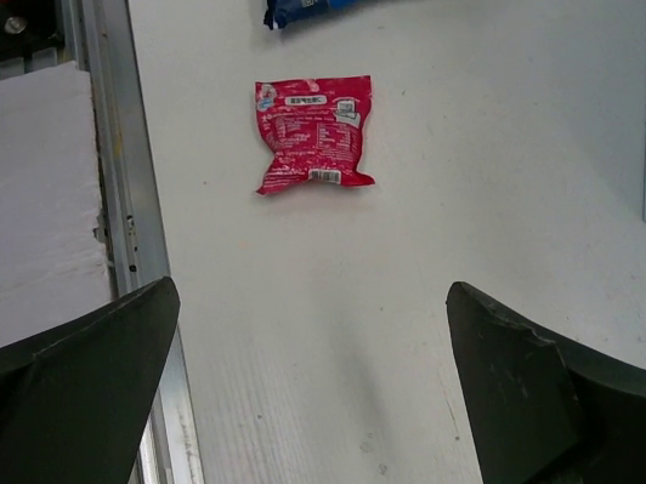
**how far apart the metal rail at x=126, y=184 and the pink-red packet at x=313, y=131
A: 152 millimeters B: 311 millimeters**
A: 152 millimeters

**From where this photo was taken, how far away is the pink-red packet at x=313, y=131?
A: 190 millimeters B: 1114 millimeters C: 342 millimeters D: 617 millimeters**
C: 342 millimeters

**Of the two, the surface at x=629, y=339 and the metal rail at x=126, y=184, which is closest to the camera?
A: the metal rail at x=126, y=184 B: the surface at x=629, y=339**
B: the surface at x=629, y=339

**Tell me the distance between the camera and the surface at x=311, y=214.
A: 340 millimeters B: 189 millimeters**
A: 340 millimeters

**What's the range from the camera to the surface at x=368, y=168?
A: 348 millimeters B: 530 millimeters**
A: 348 millimeters

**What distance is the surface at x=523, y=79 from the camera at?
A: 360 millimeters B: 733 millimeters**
A: 360 millimeters

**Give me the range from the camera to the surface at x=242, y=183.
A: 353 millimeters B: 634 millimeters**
A: 353 millimeters

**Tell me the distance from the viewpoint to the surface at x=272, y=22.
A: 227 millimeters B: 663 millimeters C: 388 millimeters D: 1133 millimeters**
C: 388 millimeters

